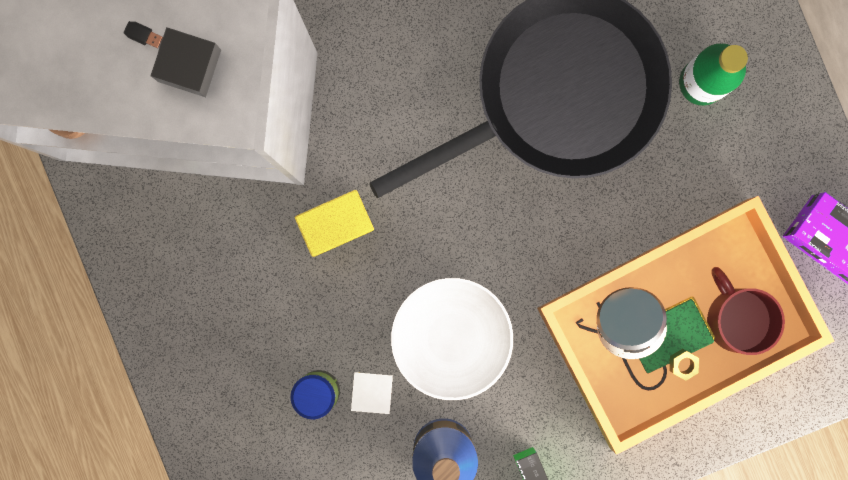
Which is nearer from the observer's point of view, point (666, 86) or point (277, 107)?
point (277, 107)

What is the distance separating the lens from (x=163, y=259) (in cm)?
222.5

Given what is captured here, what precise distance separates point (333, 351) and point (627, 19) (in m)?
0.56

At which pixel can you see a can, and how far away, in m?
(315, 394), 2.086 m

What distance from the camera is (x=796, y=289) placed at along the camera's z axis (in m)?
2.15

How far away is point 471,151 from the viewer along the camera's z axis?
87.73 inches

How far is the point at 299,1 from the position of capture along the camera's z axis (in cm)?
223.4

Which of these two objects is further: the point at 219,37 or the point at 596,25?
the point at 596,25

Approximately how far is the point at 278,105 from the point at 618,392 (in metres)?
0.67

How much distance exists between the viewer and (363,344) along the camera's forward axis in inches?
87.45

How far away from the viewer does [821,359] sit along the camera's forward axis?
2220mm

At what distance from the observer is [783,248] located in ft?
7.05

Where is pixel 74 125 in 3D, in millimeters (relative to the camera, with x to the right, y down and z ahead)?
(-333, -109, 1676)

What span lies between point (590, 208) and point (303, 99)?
402 mm

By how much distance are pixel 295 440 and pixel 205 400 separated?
12.4 cm

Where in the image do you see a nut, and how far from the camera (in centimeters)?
(690, 370), 217.0 centimeters

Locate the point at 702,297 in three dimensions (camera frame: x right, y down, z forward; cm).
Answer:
(35.2, 7.3, 222.0)

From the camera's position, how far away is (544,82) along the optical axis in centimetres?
222.7
